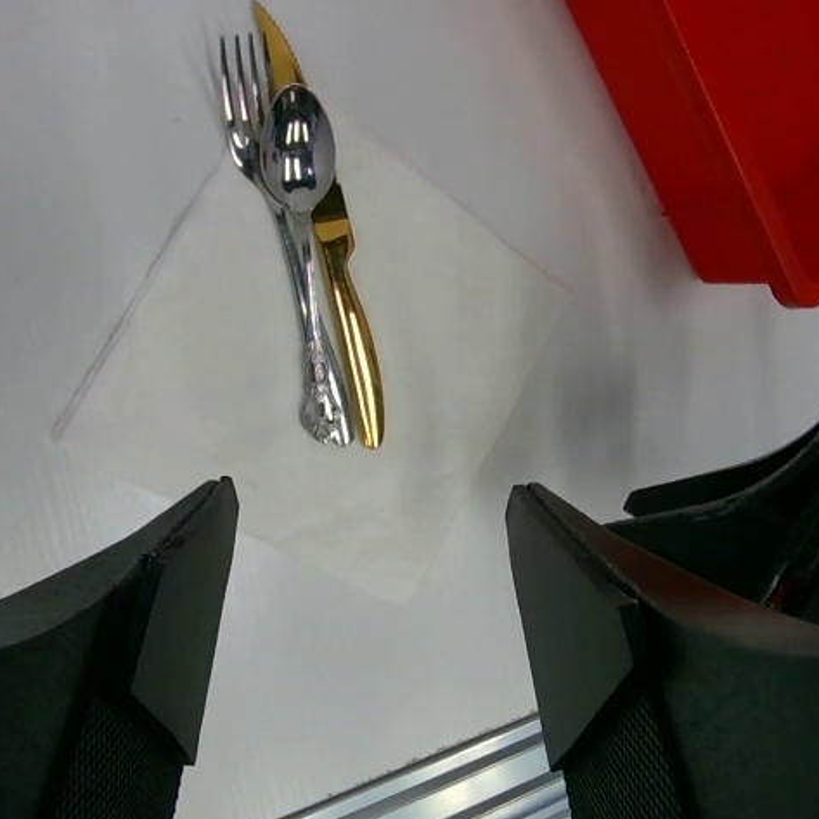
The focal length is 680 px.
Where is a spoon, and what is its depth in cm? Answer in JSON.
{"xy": [298, 137], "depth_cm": 29.8}
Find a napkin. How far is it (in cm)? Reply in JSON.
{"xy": [186, 399], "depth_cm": 32.0}
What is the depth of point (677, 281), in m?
0.42
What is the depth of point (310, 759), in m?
0.37
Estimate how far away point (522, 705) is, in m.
0.42
